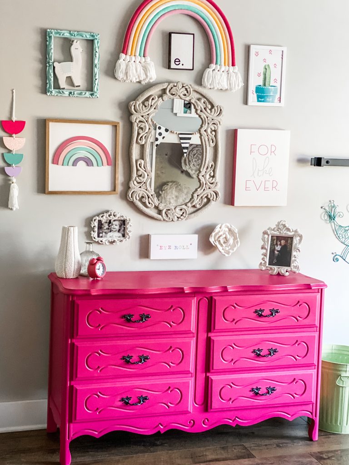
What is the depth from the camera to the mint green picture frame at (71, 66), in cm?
274.2
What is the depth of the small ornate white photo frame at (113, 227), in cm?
289.5
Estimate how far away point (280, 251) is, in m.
2.95
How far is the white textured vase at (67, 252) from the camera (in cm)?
264.5
